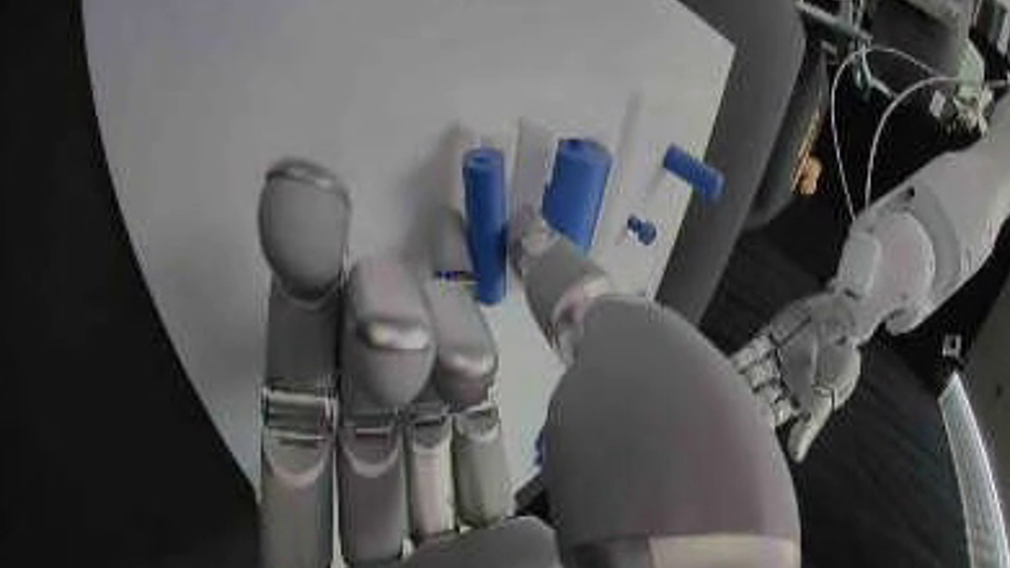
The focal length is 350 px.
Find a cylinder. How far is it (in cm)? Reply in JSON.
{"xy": [574, 187], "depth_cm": 13.8}
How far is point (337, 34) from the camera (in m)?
0.079
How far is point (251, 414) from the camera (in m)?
0.115
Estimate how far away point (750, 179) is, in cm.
47.3
